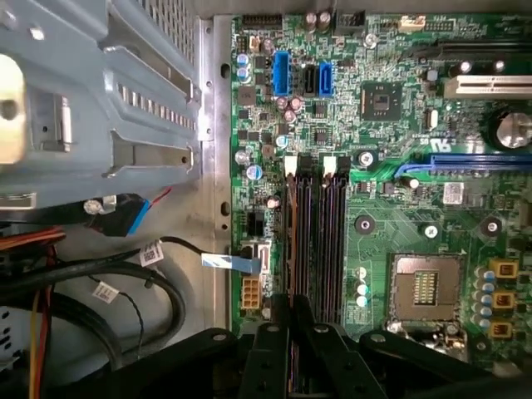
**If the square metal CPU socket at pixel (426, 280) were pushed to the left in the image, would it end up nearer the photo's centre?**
yes

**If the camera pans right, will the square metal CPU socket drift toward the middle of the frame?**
yes

